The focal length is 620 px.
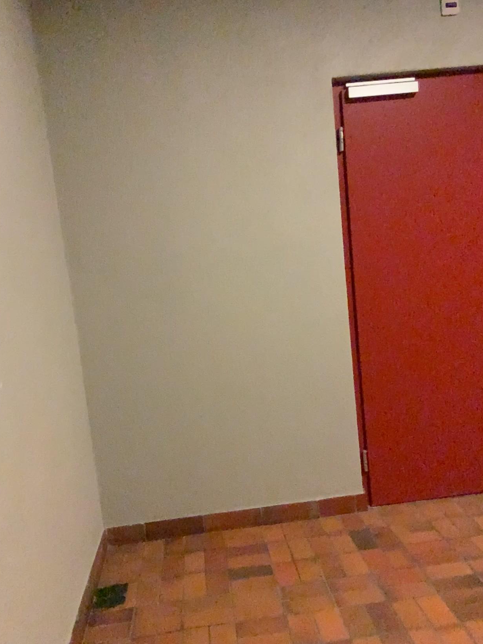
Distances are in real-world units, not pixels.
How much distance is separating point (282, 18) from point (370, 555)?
8.26 feet

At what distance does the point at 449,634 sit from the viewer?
7.22 feet

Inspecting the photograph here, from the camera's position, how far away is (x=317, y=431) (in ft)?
10.5

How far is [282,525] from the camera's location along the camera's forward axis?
10.4ft

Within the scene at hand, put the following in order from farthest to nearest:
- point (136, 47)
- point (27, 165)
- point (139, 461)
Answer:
point (139, 461), point (136, 47), point (27, 165)

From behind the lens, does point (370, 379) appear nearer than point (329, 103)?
No

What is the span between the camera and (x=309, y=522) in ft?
10.4

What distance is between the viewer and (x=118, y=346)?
121 inches

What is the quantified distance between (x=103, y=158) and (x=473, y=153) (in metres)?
1.83

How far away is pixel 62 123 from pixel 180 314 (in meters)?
1.05

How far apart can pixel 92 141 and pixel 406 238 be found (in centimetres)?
161

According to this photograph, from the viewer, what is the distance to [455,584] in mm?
2505

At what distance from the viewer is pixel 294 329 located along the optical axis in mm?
3133

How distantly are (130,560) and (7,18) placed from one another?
2.39m

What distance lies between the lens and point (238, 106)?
9.80 ft

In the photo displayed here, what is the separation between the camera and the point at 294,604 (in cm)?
246

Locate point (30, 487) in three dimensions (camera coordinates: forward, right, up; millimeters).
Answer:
(1964, -669, -525)

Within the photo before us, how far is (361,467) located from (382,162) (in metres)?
1.57

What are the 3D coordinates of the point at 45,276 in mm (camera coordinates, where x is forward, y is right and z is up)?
(2528, -798, 185)

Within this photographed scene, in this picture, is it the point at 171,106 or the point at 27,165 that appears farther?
the point at 171,106

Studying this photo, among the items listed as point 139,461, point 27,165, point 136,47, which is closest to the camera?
point 27,165

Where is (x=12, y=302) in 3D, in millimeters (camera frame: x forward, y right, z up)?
(1987, -731, 61)

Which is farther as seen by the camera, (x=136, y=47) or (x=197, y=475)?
(x=197, y=475)
